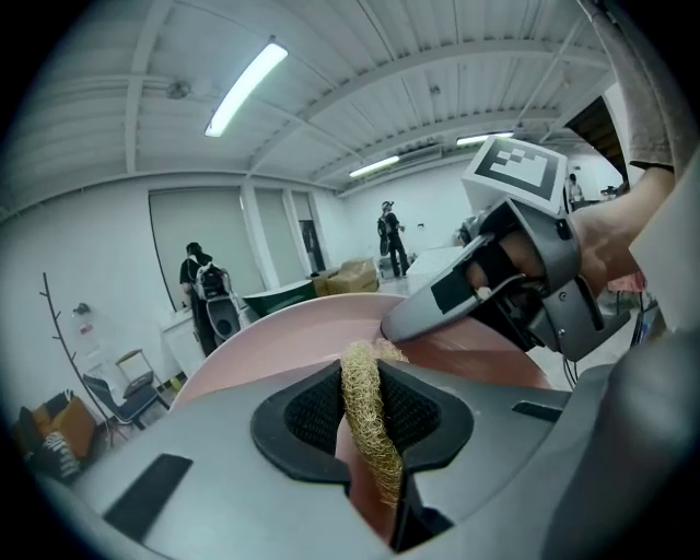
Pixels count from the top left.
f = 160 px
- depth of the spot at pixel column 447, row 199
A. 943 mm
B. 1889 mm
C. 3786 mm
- C
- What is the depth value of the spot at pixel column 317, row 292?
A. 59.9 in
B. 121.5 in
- B
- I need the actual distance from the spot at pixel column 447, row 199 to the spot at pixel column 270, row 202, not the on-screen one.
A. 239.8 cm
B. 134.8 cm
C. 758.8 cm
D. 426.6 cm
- D
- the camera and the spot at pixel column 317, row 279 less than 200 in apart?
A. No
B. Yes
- B
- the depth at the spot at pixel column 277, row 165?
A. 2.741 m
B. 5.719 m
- A
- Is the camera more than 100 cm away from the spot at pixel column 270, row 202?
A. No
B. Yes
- B
